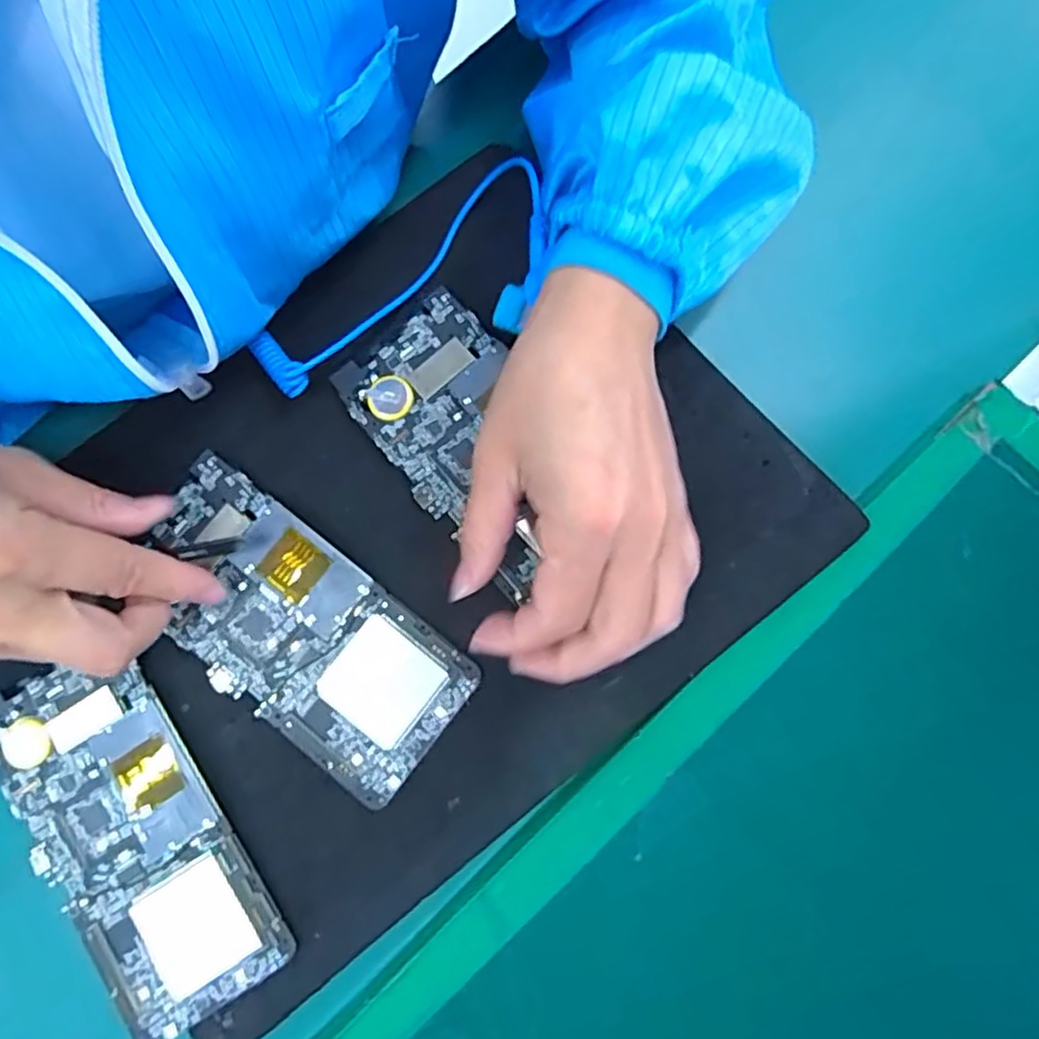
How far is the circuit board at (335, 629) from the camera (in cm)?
30.0
